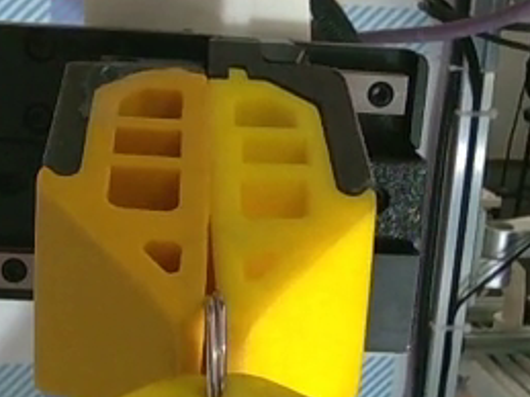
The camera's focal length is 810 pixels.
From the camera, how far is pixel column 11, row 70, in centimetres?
Roughly 15.9 cm.

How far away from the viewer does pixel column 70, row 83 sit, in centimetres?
Roughly 13.5 cm.

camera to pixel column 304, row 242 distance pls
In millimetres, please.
Roughly 109 mm.

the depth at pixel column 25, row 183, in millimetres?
Roughly 169 mm.

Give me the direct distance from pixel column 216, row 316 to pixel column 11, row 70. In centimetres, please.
Roughly 8.7 cm.

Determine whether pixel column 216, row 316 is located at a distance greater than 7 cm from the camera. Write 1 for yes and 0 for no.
1

